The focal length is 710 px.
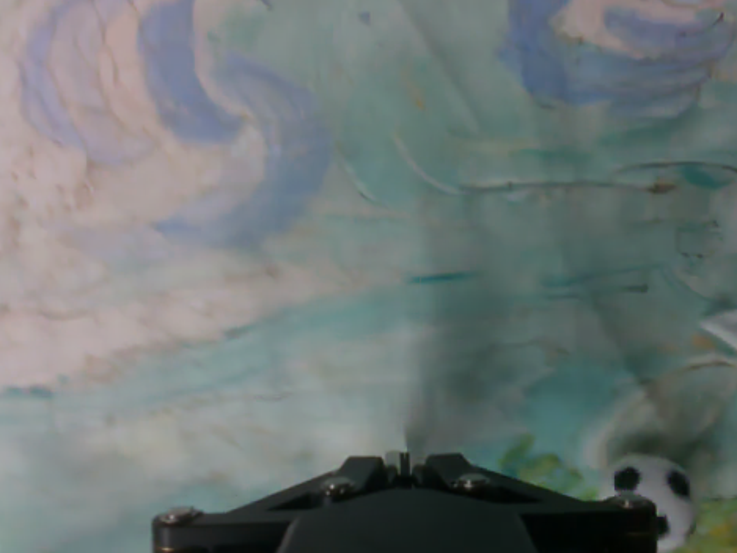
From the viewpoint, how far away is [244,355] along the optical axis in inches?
10.18

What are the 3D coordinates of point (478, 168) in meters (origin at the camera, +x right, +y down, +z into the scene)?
(0.038, -0.037, 0.243)

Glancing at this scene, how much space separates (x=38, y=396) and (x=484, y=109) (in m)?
0.187

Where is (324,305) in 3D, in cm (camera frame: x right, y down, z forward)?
(-1.6, 1.0, 25.4)

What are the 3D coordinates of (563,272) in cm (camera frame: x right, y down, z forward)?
(7.0, -0.1, 25.0)

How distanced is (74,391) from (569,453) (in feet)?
0.596

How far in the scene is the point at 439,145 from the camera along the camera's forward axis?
9.52 inches

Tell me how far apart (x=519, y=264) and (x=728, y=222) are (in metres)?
0.076

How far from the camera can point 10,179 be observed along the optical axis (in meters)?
0.247

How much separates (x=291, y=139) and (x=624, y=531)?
0.168 m

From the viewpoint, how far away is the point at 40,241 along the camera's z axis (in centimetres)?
25.2

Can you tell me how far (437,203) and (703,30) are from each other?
0.106 metres

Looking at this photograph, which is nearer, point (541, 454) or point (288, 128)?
point (288, 128)

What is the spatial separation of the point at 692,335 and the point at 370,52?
0.153 meters

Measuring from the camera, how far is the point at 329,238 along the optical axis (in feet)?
0.818

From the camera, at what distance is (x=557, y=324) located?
10.00 inches

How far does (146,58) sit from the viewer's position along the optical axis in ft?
0.782

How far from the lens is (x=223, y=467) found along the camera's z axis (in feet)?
0.878

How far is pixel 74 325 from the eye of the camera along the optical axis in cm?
25.7

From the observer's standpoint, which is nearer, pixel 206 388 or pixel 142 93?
pixel 142 93
